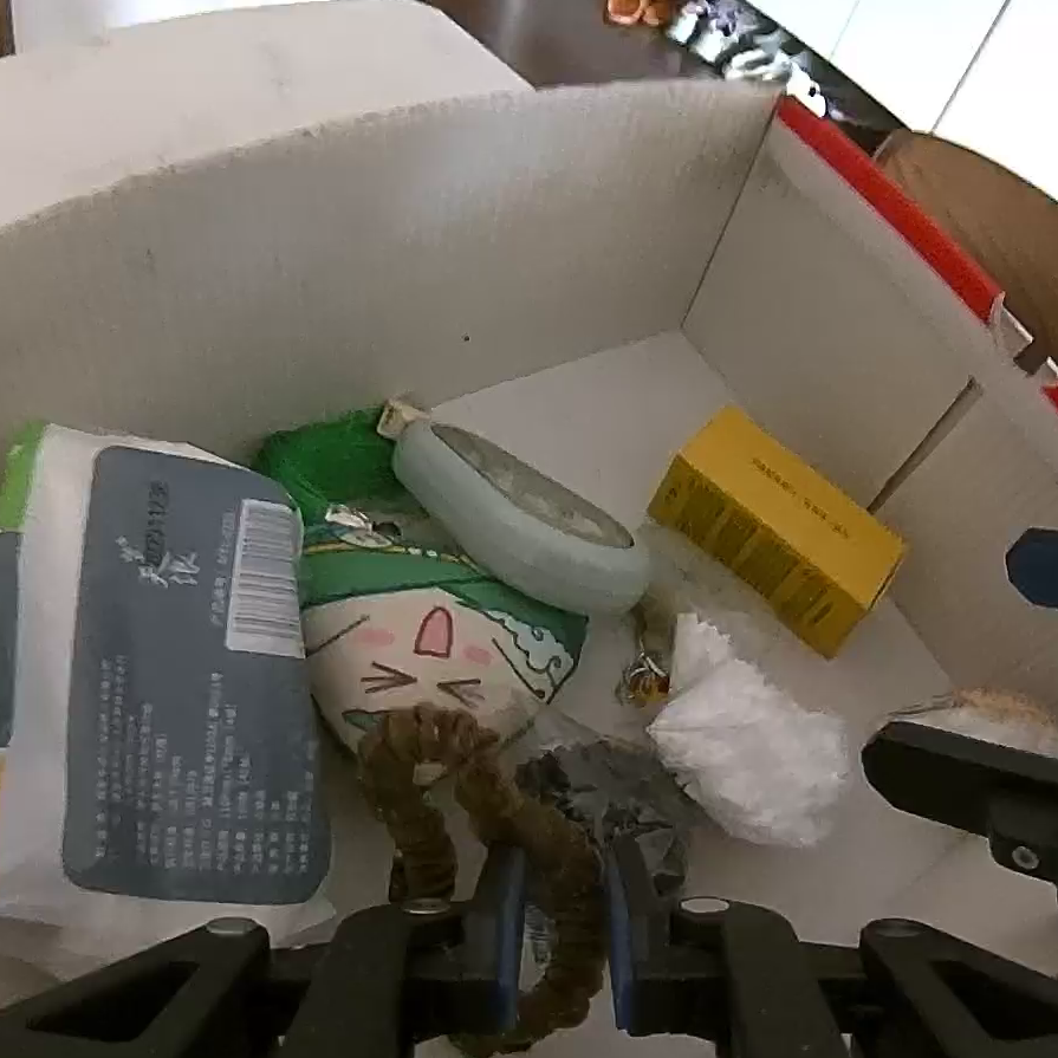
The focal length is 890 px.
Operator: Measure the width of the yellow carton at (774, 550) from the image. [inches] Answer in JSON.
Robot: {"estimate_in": 1.5}
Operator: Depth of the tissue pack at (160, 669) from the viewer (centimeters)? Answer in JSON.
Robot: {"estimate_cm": 15.5}
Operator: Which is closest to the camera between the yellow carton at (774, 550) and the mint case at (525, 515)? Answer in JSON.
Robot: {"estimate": "mint case"}
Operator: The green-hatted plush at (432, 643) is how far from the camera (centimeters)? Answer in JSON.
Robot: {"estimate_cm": 18.6}
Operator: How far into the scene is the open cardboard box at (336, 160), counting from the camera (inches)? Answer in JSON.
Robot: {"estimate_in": 6.5}
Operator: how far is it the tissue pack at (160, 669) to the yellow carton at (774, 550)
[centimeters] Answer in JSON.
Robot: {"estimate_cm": 16.1}
